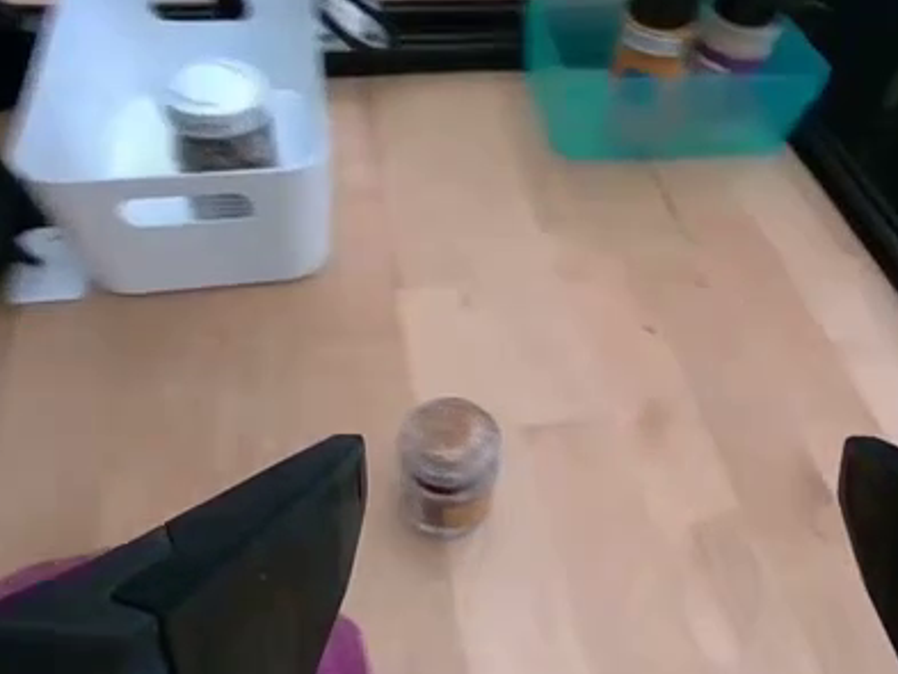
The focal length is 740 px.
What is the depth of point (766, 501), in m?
0.35
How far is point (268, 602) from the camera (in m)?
0.08
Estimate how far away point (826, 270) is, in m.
0.46
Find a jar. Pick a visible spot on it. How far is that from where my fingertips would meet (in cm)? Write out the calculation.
Where the fingertips would meet: pixel (609, 464), depth ≈ 10.9 cm
Jar: pixel (218, 113), depth ≈ 32.3 cm
Ahead = object depth - fingertip depth = 32.3 - 10.9 = 21.4 cm
Right of the fingertips ≈ -15.1 cm
Down from the fingertips ≈ -11.8 cm
Distance = √(ahead² + right² + down²) = √(21.4² + (-15.1)² + (-11.8)²) = 28.7 cm
